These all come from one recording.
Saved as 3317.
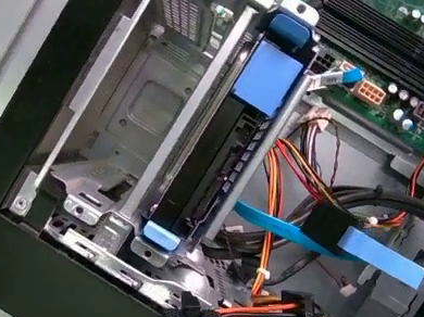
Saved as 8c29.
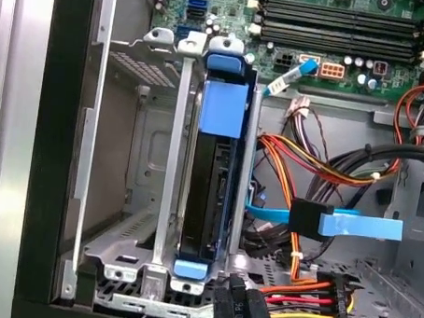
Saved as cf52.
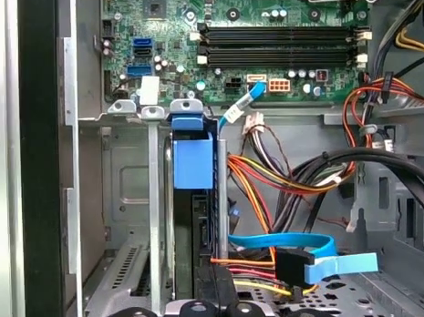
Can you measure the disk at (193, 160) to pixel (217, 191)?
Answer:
2.5cm.
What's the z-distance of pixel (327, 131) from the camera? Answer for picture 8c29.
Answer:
33.2cm.
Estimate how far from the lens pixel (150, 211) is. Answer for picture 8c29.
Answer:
33.3cm.
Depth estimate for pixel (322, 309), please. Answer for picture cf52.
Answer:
25.8cm.
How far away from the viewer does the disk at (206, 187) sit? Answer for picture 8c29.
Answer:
19.2cm.
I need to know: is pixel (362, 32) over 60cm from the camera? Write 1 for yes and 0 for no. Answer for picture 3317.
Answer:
0
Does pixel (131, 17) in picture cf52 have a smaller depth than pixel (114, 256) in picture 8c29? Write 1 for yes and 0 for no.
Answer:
0
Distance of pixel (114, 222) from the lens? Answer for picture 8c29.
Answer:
31.2cm.
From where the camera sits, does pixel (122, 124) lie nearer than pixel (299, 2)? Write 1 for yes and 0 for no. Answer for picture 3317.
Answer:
0
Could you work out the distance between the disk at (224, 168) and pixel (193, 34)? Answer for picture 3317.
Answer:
14.7cm.
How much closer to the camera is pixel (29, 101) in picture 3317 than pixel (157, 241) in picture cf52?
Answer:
3.1cm.
